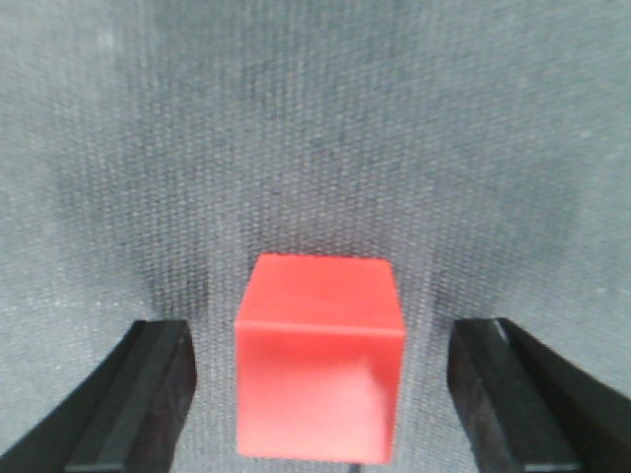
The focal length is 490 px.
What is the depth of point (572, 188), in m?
0.118
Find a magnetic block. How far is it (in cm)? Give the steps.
Location: (320, 329)
Edges: (237, 353), (400, 363)
Size in pixels = sqrt((400 - 237)^2 + (363 - 353)^2) = 163 px
True size ≈ 3.3 cm
Depth = focal length * true size / size in pixels = 490 * 3.3 / 163 = 9.9 cm
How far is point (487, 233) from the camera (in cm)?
12.3
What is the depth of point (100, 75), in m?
0.112
